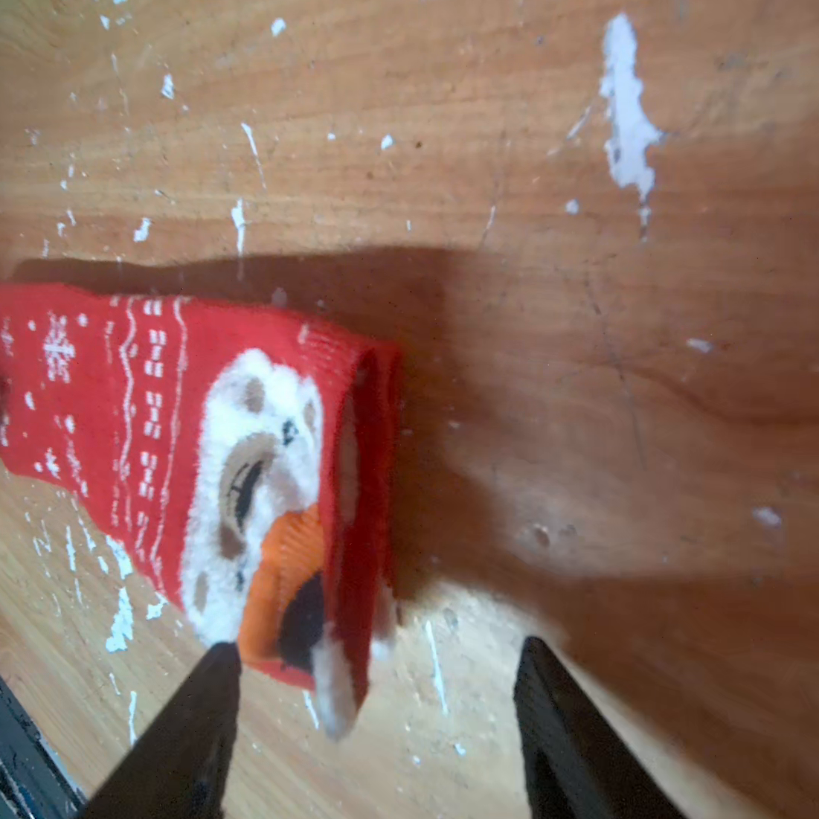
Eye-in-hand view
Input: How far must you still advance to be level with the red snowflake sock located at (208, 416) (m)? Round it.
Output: The red snowflake sock located at (208, 416): 0.05 metres.
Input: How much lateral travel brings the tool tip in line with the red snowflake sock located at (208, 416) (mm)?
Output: Should be 46 millimetres left.
